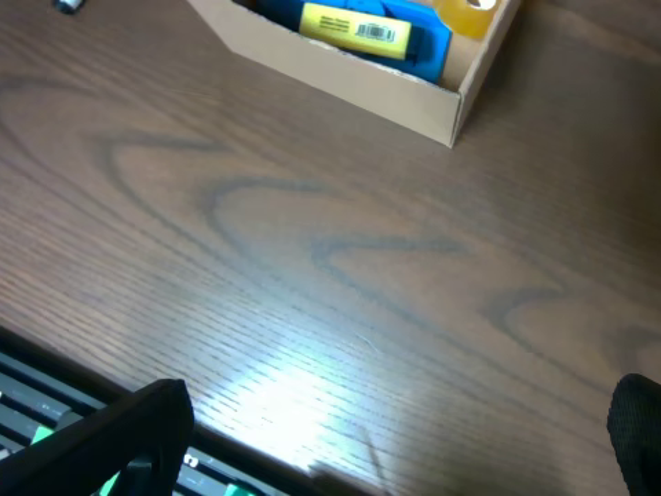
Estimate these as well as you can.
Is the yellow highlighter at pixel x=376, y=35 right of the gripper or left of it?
Left
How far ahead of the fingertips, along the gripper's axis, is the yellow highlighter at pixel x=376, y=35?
264 mm
